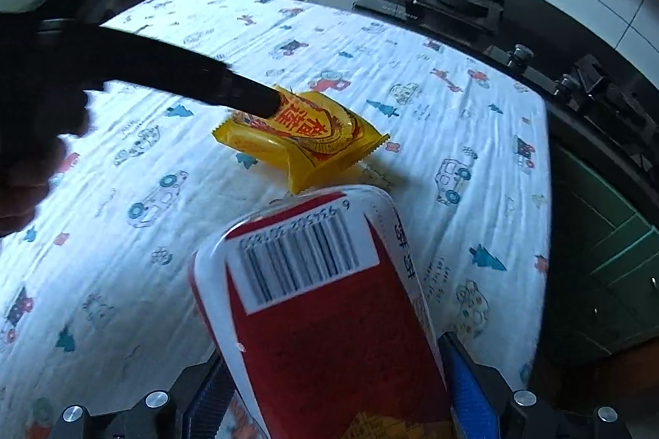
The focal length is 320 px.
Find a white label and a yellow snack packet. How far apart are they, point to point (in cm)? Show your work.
White label: pixel (283, 260), depth ≈ 8.1 cm
Yellow snack packet: pixel (314, 137), depth ≈ 19.0 cm
Difference across the image ≈ 7.5 cm
Depth difference = 19.0 - 8.1 = 10.9 cm
Distance = √(difference across the image² + depth difference²) = √(7.5² + 10.9²) = 13.2 cm
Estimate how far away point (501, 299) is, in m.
0.197
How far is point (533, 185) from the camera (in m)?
0.258
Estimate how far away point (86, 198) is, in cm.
19.1
